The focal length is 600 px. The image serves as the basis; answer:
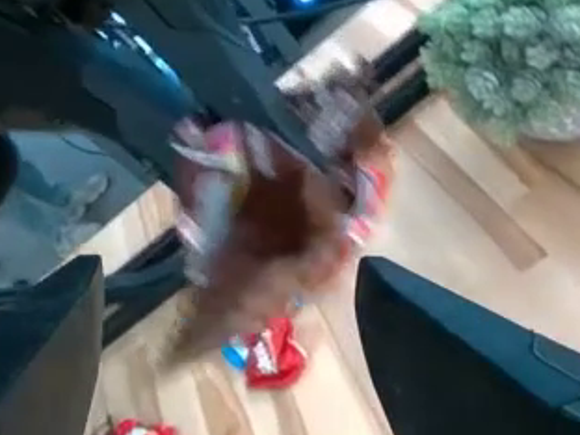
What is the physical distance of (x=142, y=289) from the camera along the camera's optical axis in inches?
25.04

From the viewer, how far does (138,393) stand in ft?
1.99

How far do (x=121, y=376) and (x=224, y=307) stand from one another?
574mm

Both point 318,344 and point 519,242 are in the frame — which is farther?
point 318,344

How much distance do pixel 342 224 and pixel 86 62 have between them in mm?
62

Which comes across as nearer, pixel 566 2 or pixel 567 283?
pixel 566 2

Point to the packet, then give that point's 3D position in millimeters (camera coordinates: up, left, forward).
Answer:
(270,207), at (2, 4, 108)

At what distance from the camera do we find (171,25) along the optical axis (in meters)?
0.12

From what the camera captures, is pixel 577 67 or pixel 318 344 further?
pixel 318 344

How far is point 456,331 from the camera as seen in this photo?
80mm

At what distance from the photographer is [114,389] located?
62.8 centimetres

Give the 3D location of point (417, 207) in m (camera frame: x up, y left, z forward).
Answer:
(0.009, -0.106, 0.544)

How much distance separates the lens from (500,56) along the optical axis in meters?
0.43

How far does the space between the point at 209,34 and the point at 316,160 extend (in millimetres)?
33

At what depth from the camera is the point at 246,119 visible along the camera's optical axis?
0.389ft

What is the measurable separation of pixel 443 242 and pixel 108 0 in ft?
1.41

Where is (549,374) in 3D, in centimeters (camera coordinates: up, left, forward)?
(-1.7, -2.7, 7.0)

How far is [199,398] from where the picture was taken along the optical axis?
0.56m
